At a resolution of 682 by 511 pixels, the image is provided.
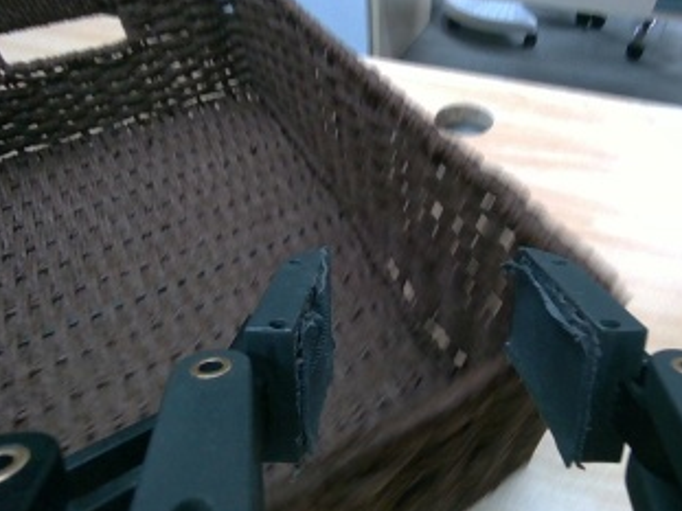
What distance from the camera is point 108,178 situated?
35.1cm

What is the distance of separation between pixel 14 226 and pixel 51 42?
351 millimetres

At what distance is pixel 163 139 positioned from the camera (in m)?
0.375

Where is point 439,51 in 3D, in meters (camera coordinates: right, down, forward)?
(0.375, -0.773, 1.773)

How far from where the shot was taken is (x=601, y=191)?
324 mm

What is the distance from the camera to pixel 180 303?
0.273 meters

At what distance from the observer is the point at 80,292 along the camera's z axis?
28.5 cm

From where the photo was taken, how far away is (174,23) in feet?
1.213

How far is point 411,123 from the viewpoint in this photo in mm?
208

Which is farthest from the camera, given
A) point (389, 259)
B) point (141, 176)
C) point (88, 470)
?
point (141, 176)

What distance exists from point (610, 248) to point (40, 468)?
0.308 meters

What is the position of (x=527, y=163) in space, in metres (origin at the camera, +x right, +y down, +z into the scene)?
(0.142, -0.070, 0.352)

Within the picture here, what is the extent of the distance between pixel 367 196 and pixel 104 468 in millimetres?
218

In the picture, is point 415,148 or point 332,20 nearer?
point 415,148

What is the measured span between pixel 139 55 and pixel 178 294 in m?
0.205

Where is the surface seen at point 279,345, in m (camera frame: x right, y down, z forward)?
(-0.009, 0.014, 0.075)

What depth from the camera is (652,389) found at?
63 millimetres

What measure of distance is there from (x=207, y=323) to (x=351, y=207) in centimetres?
10.8

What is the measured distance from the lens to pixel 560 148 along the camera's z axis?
0.363m

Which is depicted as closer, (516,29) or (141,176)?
(141,176)

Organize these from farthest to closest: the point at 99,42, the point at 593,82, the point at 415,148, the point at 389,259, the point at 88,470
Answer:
the point at 593,82, the point at 99,42, the point at 389,259, the point at 415,148, the point at 88,470

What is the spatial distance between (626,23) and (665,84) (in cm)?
50.0

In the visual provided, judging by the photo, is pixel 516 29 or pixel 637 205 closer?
pixel 637 205
